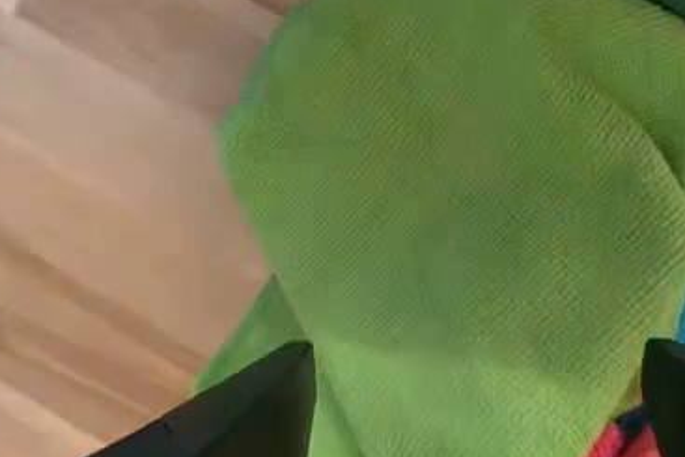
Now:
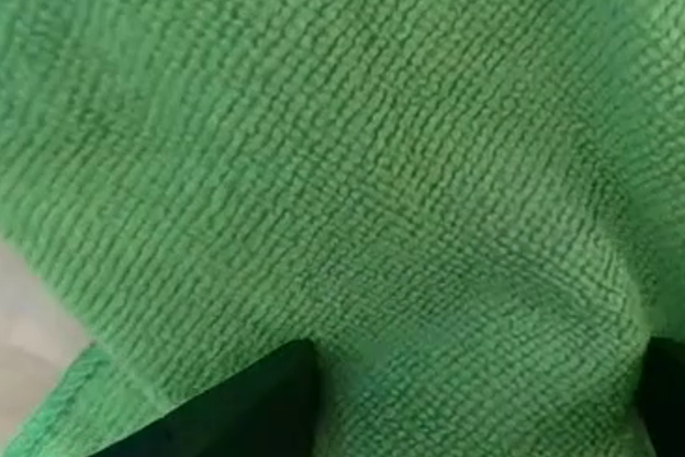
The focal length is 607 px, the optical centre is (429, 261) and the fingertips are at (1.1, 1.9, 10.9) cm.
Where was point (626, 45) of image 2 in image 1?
[539, 102]
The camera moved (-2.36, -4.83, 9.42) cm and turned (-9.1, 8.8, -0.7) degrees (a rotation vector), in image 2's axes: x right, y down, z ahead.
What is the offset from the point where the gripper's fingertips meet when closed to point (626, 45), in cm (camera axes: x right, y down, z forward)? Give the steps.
Match in image 1: (539, 102)
Lens distortion: small
Corrected for the turn = (539, 102) rotated by (9.1, -8.8, 0.7) degrees = (450, -2)
Disparity in x = 450 - 626 = -176 px
Pixels from centre = 450 - 429 = 21 px
Depth = (focal length * move right - pixels from centre * move ahead) / disparity = (607 * (-2.36) - 21 * 9.42) / (-176) = (-1432.52 - 197.82) / (-176) = -1630.34 / (-176) = 9.3 cm
Right of the camera = (x - centre x) * depth / focal length = (626 - 429) * 9.3 / 607 = 3.0 cm
Down from the camera = (y - centre y) * depth / focal length = (45 - 261) * 9.3 / 607 = -3.3 cm
From the fingertips = (right, down, depth) - fingertips = (3.0, -3.3, 9.3) - (1.1, 1.9, 10.9) = (1.9, -5.2, -1.6) cm
Would closing now pinch that exact spot? no
